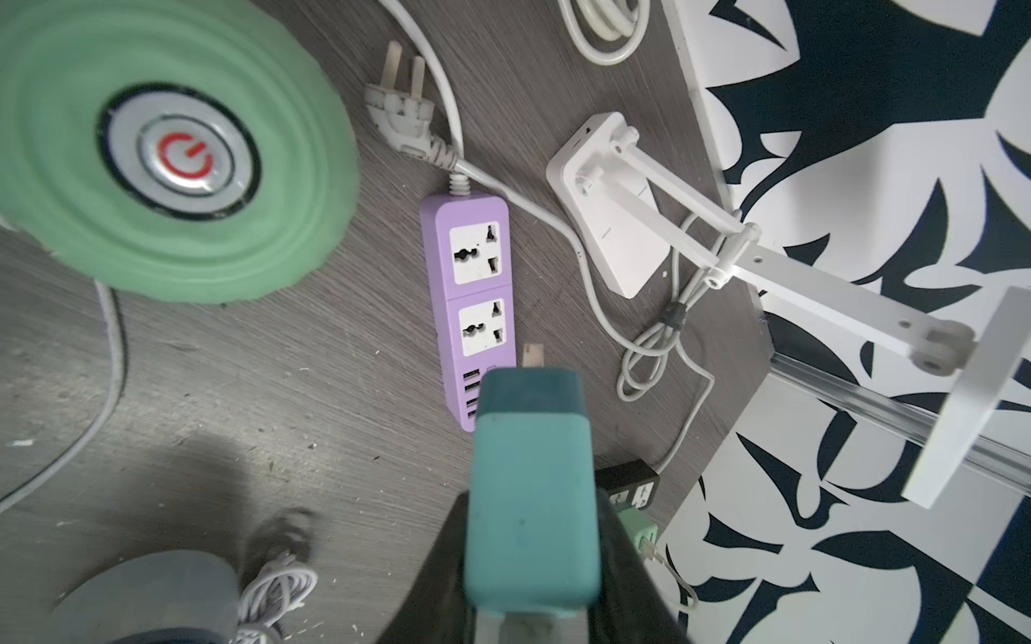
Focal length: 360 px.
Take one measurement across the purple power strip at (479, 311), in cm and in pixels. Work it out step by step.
Actual size ≈ 5.3 cm
Edge pixels: (434, 314), (512, 310)
Size in the image = √((512 - 434)² + (314 - 310)²) = 78 px
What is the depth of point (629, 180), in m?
0.285
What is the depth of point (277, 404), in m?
0.221
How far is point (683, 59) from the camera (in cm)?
32.6
